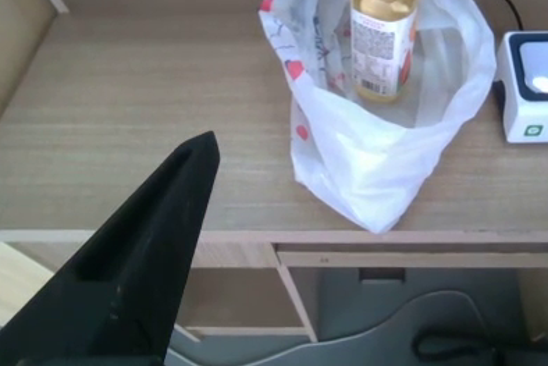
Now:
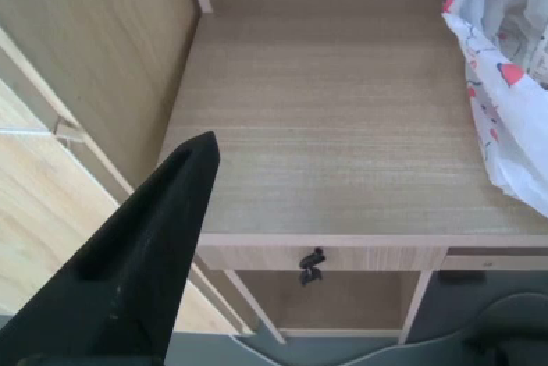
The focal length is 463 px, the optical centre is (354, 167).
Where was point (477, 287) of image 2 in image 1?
[398, 284]
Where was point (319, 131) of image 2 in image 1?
[143, 129]
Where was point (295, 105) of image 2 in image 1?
[127, 103]
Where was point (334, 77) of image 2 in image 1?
[172, 76]
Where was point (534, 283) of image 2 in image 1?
[454, 280]
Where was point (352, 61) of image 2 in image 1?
[193, 60]
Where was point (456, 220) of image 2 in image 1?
[256, 216]
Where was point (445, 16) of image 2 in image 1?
[261, 14]
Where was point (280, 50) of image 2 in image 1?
[125, 50]
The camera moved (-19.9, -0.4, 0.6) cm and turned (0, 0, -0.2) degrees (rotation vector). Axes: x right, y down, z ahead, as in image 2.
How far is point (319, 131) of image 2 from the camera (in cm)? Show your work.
In image 1: (143, 129)
Lens distortion: small
Without the rotation = (143, 129) rotated by (0, 0, 0.2) degrees = (143, 128)
Shift in x = 143 - 319 = -176 px
Pixels from centre = 143 - 354 = -211 px
Depth = (focal length · move right - pixels from centre · move ahead) / shift = (463 · (-19.9) - (-211) · 0.6) / (-176) = (-9213.7 - (-126.6)) / (-176) = -9087.1 / (-176) = 51.6 cm
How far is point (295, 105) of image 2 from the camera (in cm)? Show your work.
In image 1: (127, 103)
Lens distortion: small
Without the rotation = (127, 103) rotated by (0, 0, 0.2) degrees = (127, 102)
Shift in x = 127 - 295 = -168 px
Pixels from centre = 127 - 354 = -227 px
Depth = (focal length · move right - pixels from centre · move ahead) / shift = (463 · (-19.9) - (-227) · 0.6) / (-168) = (-9213.7 - (-136.2)) / (-168) = -9077.5 / (-168) = 54.0 cm
